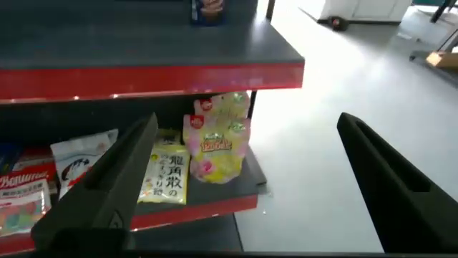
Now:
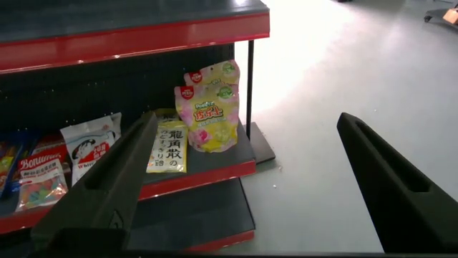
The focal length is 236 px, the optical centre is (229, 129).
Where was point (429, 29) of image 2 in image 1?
[414, 68]
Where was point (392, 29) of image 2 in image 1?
[380, 63]
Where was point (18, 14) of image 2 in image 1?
[32, 31]
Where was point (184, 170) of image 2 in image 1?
[183, 201]
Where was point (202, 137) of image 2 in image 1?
[206, 168]
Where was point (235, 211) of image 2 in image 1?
[224, 239]
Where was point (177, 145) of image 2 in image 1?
[178, 173]
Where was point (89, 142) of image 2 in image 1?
[82, 162]
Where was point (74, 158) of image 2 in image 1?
[63, 179]
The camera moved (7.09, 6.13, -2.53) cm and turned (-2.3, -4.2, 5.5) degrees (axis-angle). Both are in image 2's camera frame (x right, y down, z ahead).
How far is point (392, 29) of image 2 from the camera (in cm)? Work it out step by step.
Same point in image 1: (380, 63)
Lens distortion: small
Corrected for the turn = (380, 63) rotated by (2.3, 4.2, -5.5) degrees = (400, 33)
Parallax in x = 400 − 392 = 8 px, too small to triangulate
Depth by eye ≈ 242.6 cm
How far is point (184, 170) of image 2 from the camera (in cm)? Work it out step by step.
Same point in image 1: (183, 201)
Lens distortion: small
Corrected for the turn = (183, 201) rotated by (2.3, 4.2, -5.5) degrees = (208, 193)
Parallax in x = 208 − 184 = 24 px
Pixels from centre = 208 − 229 = -21 px
Depth = (focal length × move right − pixels from centre × move ahead) ÷ parallax = (236 × 7.09 − (-21) × (-2.53)) ÷ 24 = (1673.24 − 53.13) ÷ 24 = 1620.11 ÷ 24 = 67.5 cm
